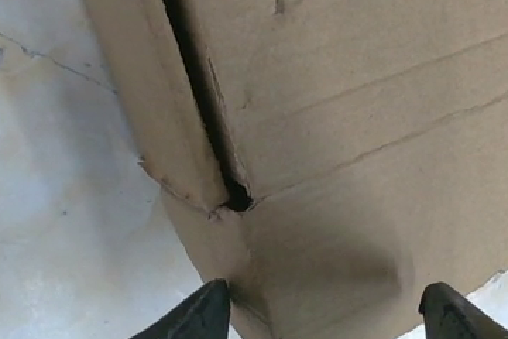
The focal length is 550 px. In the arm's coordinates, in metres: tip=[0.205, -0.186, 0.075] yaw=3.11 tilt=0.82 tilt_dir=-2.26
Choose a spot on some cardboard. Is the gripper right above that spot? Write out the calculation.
Cardboard: pixel (394, 86)
Spot straight below the gripper: (333, 296)
Offset right in the image ≈ 0.013 m
Offset up in the image ≈ 0.054 m
Image right, in the arm's axes = (cos(yaw), sin(yaw)) = (cos(3.11), sin(3.11)) = (-1.000, 0.032)
Image up, in the arm's axes = (-sin(yaw), cos(yaw)) = (-0.032, -1.000)
Move = offset right * image right + offset up * image up = 0.013 * (-1.000, 0.032) + 0.054 * (-0.032, -1.000) = (-0.015, -0.054) m
Target = tip + move = (0.205, -0.186) + (-0.015, -0.054) = (0.190, -0.240) m
Distance to move = sqrt((-0.015)^2 + (-0.054)^2) = 0.056 m
Lined up (within 0.02 m)? 0.056 >= 0.02, so no
